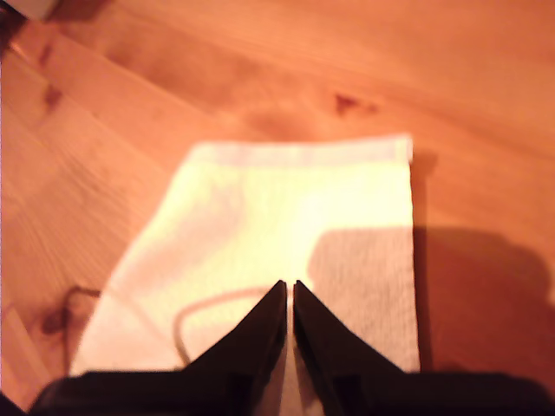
**Question:** what is distance of the spot at pixel 418,297 to the camera
(A) 0.16 meters
(B) 0.35 meters
**Answer:** (A) 0.16 meters

**Question:** Estimate the distance from the camera to the spot at pixel 76,179.
(A) 0.17 meters
(B) 0.30 meters
(C) 0.53 meters
(D) 0.10 meters
**Answer:** (B) 0.30 meters

**Question:** Find the depth of the spot at pixel 33,239.
(A) 0.14 meters
(B) 0.30 meters
(C) 0.07 meters
**Answer:** (B) 0.30 meters

**Question:** Is the spot at pixel 413,112 or the spot at pixel 128,61 the nearer one?
(A) the spot at pixel 128,61
(B) the spot at pixel 413,112
**Answer:** (B) the spot at pixel 413,112

**Question:** Please determine whether the spot at pixel 272,393 is closer to the camera than the spot at pixel 476,302.
(A) Yes
(B) No
**Answer:** (A) Yes

